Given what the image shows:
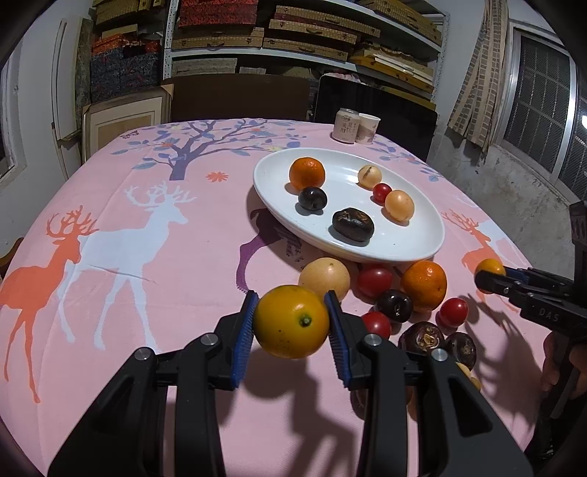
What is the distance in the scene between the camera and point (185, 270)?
7.14 inches

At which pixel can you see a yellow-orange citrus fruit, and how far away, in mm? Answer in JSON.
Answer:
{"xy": [292, 321], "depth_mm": 92}

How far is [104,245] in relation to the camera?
174mm

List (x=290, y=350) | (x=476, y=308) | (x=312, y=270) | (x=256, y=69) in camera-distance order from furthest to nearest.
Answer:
(x=256, y=69), (x=476, y=308), (x=312, y=270), (x=290, y=350)

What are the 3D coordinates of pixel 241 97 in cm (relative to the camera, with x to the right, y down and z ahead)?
(-28.2, -85.0, 110.7)

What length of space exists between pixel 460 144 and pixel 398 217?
1.630m

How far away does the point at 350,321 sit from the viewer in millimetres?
88

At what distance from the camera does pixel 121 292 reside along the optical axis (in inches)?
5.77

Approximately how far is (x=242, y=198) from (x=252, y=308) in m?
0.198

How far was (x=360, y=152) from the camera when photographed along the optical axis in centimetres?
51.7

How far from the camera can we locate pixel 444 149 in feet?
4.527

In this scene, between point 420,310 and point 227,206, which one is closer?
point 420,310

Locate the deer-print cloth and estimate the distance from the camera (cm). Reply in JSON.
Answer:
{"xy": [128, 239], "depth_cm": 19.0}

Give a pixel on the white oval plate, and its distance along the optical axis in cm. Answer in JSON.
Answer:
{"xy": [415, 246], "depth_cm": 24.0}

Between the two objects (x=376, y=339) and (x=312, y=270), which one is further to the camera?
(x=312, y=270)

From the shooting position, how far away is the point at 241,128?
52.1 cm

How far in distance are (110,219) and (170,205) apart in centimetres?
7.9

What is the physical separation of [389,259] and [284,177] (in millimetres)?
190

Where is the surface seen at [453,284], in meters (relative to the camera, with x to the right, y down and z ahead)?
(0.195, 0.051, 0.215)

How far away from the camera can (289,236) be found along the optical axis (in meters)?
0.236
